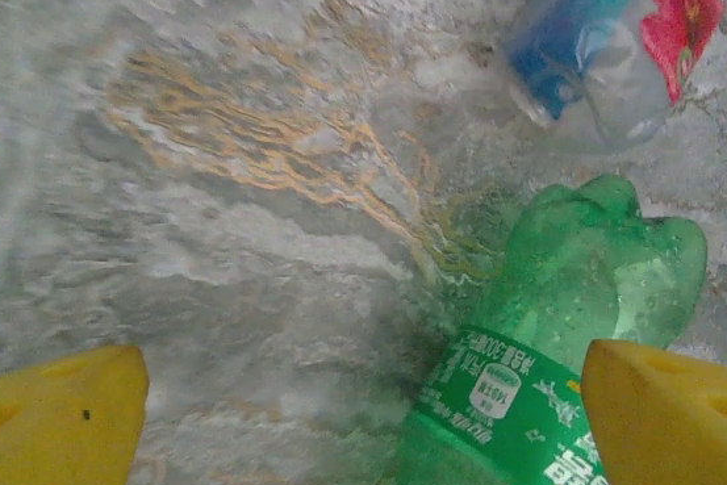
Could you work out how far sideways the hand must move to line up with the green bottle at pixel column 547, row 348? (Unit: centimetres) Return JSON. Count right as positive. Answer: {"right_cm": 5.2}
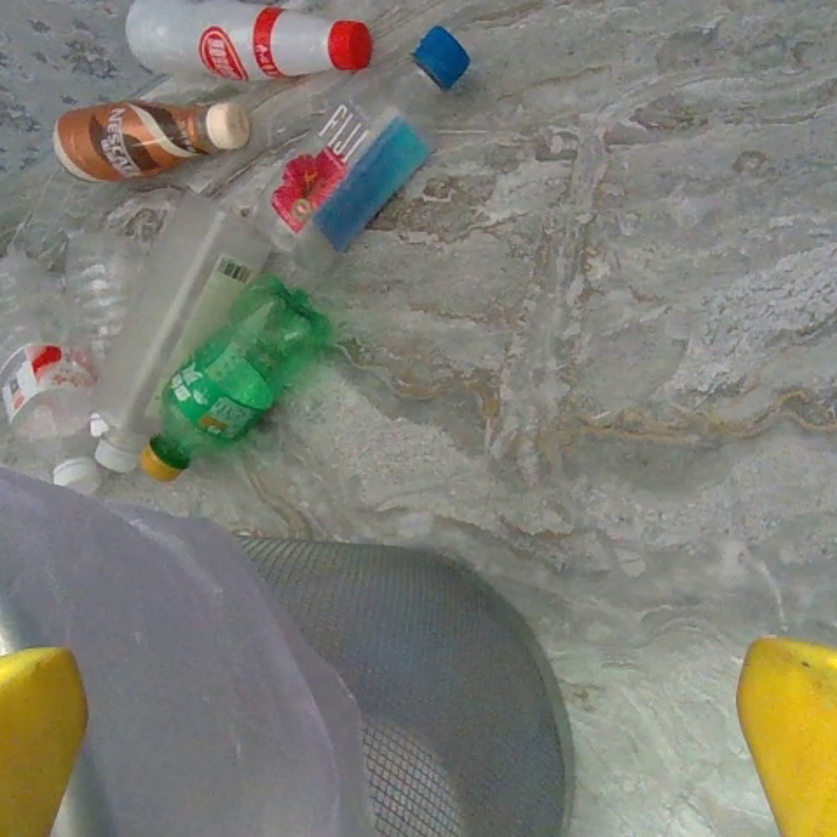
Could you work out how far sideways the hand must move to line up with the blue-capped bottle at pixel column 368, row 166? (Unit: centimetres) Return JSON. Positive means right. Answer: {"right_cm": -2.2}
